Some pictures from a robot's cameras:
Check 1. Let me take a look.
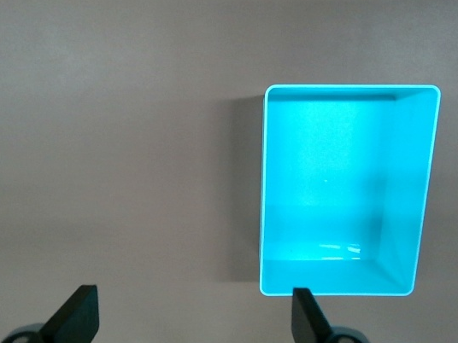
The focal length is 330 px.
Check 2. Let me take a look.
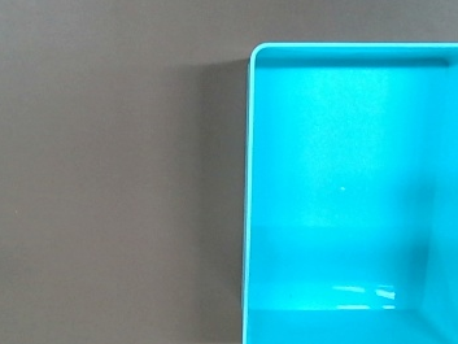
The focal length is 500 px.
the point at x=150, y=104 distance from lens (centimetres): 55.6
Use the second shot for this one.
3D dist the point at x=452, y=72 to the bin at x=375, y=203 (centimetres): 16.5
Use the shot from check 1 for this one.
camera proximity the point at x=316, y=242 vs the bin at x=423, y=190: bin at x=423, y=190
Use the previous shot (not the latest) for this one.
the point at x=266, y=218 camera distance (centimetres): 59.2
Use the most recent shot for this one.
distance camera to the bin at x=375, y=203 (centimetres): 59.6
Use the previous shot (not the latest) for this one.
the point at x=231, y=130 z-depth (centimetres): 56.2
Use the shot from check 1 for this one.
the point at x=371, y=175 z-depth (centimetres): 57.9
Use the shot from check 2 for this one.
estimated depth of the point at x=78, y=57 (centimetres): 54.0
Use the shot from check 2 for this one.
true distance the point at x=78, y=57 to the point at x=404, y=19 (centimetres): 35.6
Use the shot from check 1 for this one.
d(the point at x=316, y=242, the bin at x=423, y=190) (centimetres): 19.6
